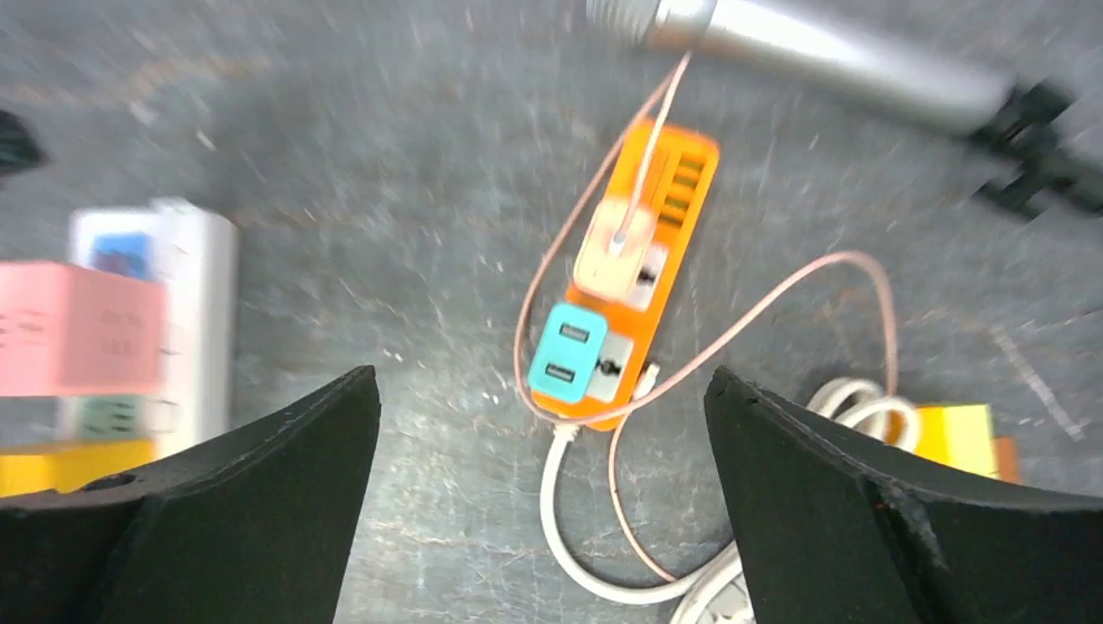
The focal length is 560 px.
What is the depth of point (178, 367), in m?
0.299
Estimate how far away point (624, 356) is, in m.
0.283
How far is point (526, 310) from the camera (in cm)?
31.8
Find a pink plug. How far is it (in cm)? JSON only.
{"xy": [82, 315], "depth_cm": 25.4}
